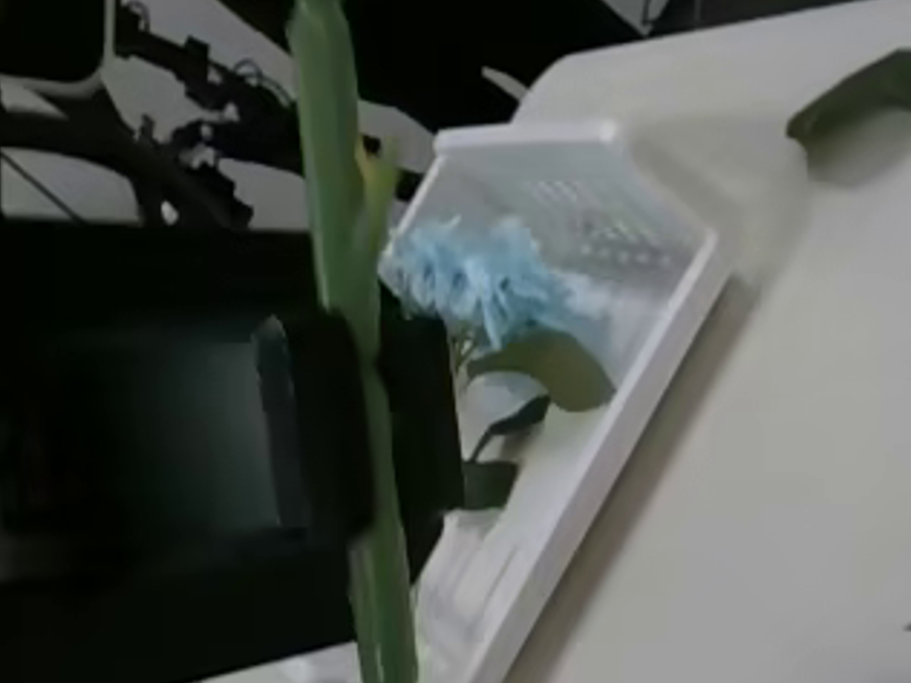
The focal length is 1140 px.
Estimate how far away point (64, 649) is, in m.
0.146
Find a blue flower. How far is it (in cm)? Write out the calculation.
Position in the image: (494, 289)
Endpoints: (478, 231), (478, 347)
Span in the image = 347 - 231 = 116 px
Real span ≈ 7.3 cm
Distance from the camera = focal length · real span / span in the image = 1140 · 7.3 / 116 = 71.7 cm
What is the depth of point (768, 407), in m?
0.617
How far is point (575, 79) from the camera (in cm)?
100.4
